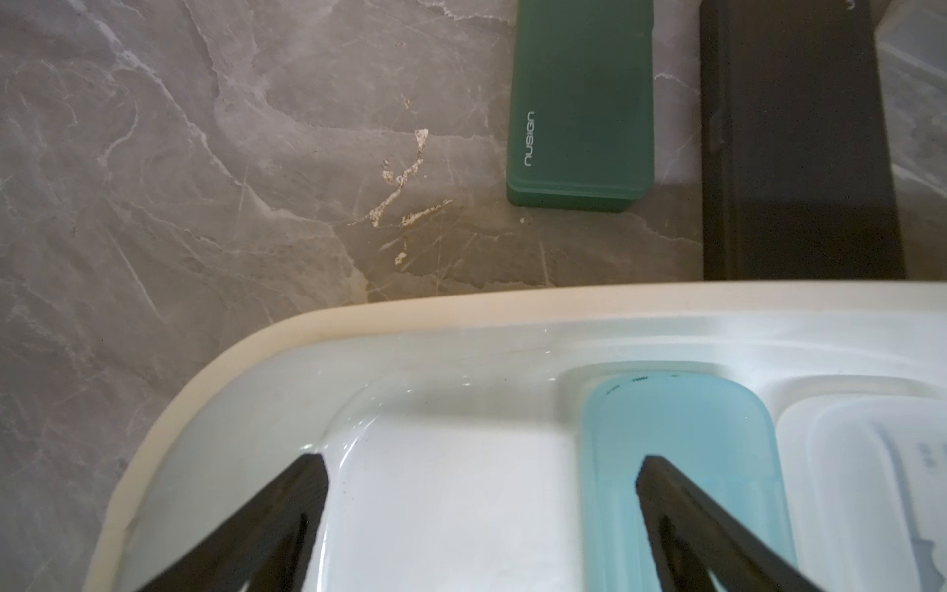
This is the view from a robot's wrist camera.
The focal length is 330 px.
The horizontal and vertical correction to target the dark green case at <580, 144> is 5.0 cm to the right and 7.3 cm up.
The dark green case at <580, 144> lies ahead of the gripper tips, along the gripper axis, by 10.9 cm.
